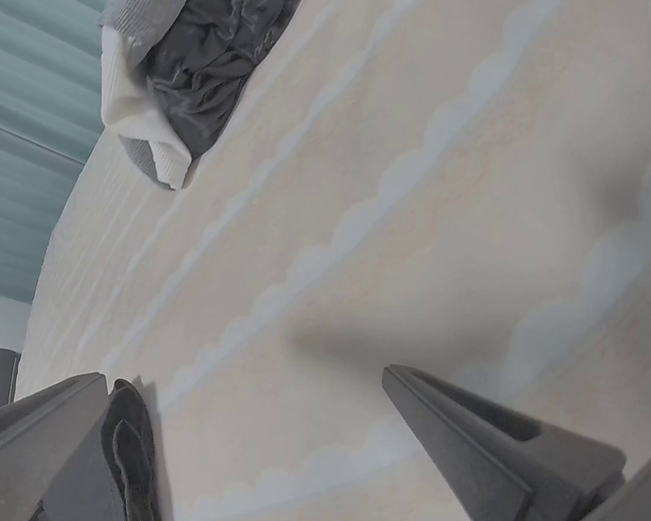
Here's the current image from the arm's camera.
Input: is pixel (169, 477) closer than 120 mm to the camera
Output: no
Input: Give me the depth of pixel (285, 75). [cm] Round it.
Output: about 20 cm
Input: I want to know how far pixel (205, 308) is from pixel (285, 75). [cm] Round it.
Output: about 17 cm
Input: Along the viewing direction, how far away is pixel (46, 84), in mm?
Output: about 885 mm
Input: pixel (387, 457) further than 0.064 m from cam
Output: yes
